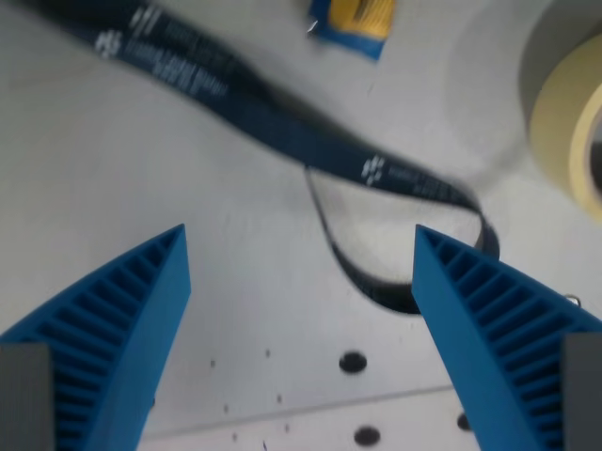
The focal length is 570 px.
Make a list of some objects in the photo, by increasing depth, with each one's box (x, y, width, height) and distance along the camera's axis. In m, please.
1. blue and yellow packet: [309, 0, 86, 60], 0.260 m
2. beige masking tape roll: [531, 36, 71, 184], 0.270 m
3. black lanyard: [44, 0, 455, 314], 0.280 m

